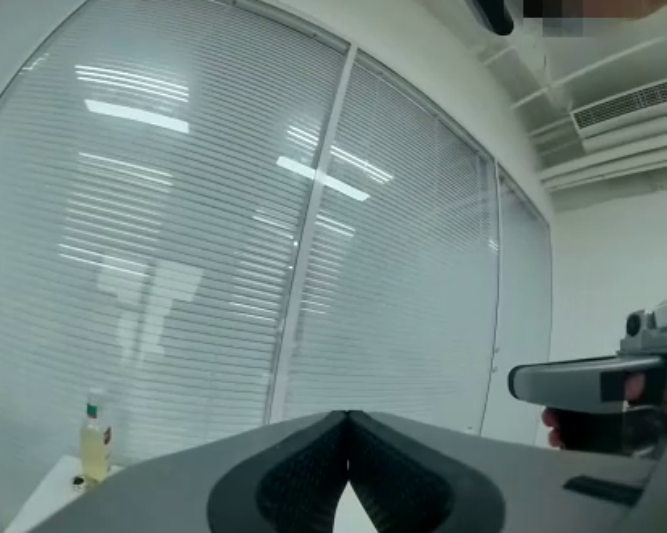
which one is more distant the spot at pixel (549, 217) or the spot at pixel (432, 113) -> spot at pixel (549, 217)
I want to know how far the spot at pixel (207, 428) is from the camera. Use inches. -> 20.0
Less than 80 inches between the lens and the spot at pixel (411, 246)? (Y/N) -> Y
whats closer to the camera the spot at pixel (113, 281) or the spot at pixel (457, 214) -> spot at pixel (113, 281)
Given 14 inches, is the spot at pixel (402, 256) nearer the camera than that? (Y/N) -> N
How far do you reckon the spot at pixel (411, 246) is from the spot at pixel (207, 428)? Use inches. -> 34.8
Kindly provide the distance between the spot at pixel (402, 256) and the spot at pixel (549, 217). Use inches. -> 81.4
